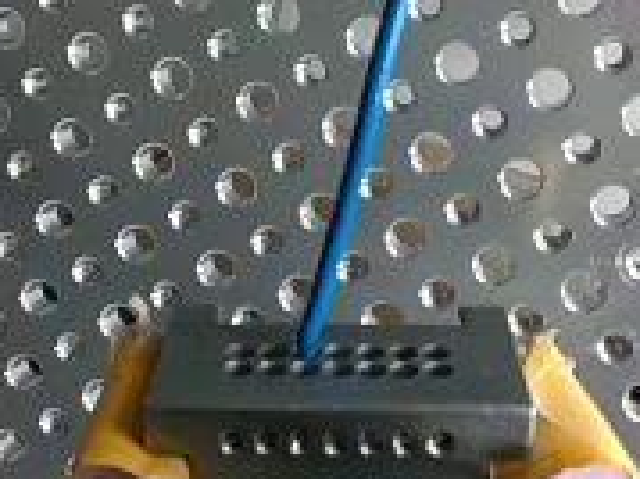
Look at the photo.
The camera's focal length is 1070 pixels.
Is the point at [302, 1] or the point at [26, 441] the nearer one? Tell me briefly. Answer: The point at [302, 1] sits closer.
i need the depth for the point at [509, 5]
Tell me briefly. Answer: I'd say 22.3 cm.
Say the depth of the point at [466, 277]. Tell me briefly. Answer: Roughly 23.8 cm from the viewpoint.
Which is closest to the camera between the point at [66, 373] and the point at [498, 23]? Tell me briefly. Answer: Should be the point at [498, 23].
Checking: how far is the point at [466, 277] from the point at [302, 1]? Tell me briefly. Answer: I get 7.0 cm.
